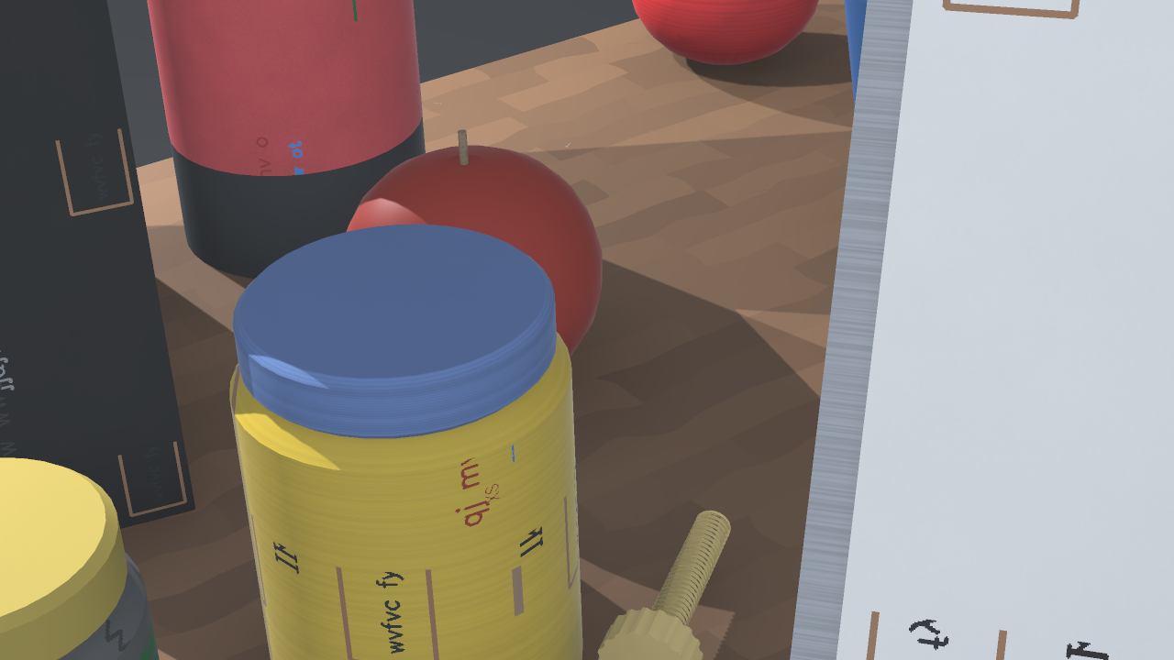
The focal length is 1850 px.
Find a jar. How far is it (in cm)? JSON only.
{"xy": [409, 450], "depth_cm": 38.4}
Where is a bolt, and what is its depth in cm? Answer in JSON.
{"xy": [673, 601], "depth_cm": 45.7}
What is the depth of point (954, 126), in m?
0.361
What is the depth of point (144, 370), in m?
0.494
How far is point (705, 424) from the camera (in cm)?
55.1
